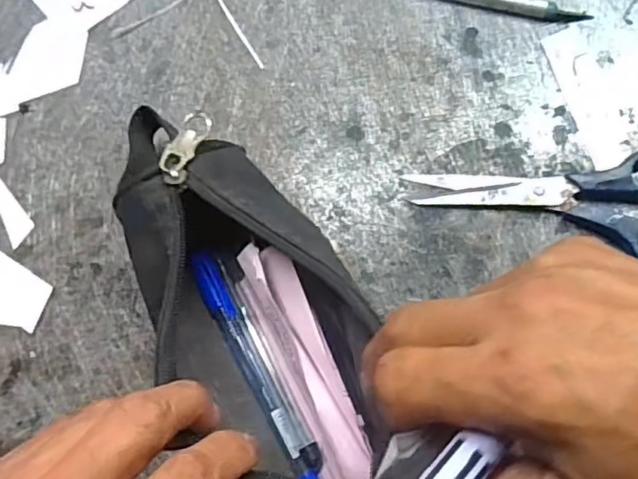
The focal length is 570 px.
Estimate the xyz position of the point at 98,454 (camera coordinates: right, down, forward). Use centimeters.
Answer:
(-6.7, 6.6, 18.9)

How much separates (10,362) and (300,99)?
21.2 cm

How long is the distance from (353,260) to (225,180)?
0.083 meters

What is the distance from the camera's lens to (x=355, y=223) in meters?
0.319

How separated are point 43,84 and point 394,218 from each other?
22.8cm

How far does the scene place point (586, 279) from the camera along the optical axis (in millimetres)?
171

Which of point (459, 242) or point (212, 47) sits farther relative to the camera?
point (212, 47)

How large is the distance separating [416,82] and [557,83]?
0.084m

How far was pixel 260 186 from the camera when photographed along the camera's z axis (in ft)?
0.975

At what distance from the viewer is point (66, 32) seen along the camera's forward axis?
37.0cm

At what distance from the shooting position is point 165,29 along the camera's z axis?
1.191 ft

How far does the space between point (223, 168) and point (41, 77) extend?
155mm

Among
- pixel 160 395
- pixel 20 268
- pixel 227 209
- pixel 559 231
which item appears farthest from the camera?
pixel 20 268

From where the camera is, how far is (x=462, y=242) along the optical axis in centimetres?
30.8

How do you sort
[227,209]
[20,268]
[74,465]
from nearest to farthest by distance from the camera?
[74,465]
[227,209]
[20,268]

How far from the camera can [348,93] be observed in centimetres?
33.9

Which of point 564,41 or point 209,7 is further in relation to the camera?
point 209,7

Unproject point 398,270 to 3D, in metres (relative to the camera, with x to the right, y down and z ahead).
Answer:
(0.045, 0.016, 0.310)

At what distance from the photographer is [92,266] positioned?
333 mm

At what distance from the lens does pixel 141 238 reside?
27.5 centimetres

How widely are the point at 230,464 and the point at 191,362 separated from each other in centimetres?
9.1

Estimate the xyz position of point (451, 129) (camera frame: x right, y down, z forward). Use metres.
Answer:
(0.079, -0.065, 0.325)
